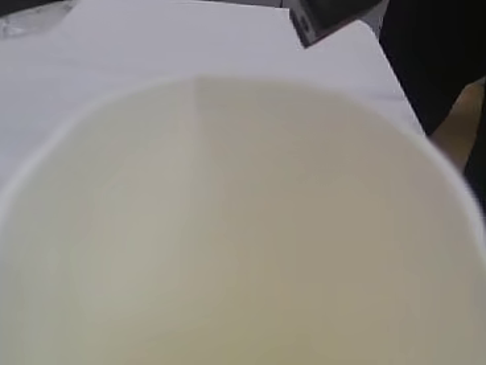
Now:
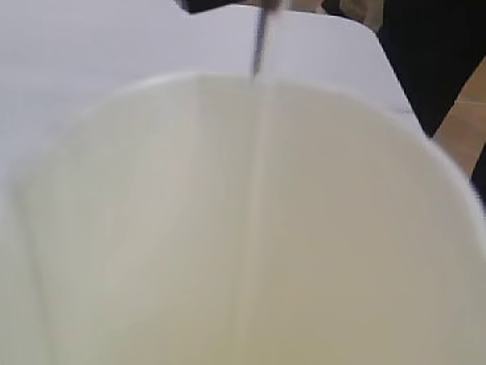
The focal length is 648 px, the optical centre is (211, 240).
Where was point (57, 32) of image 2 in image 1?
[69, 32]
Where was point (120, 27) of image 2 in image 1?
[128, 26]
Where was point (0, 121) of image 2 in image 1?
[19, 113]
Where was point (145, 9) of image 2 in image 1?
[152, 10]
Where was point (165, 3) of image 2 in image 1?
[171, 3]
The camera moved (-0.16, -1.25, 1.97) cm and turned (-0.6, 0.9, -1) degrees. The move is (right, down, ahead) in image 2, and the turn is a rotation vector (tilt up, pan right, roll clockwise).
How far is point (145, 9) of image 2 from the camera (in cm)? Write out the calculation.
Same point in image 1: (152, 10)
Lens distortion: small
Corrected for the turn = (152, 10) rotated by (0.6, -0.9, 1) degrees = (146, 1)
Parallax in y = 1 - 9 = -8 px, too small to triangulate
Depth ≈ 41.8 cm
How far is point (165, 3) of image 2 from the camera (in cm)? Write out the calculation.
Same point in image 1: (171, 3)
Lens distortion: small
Corrected for the turn = (171, 3) rotated by (0.6, -0.9, 1) degrees = (165, -6)
Parallax in y = -6 - 3 = -9 px, too small to triangulate
Depth ≈ 42.9 cm
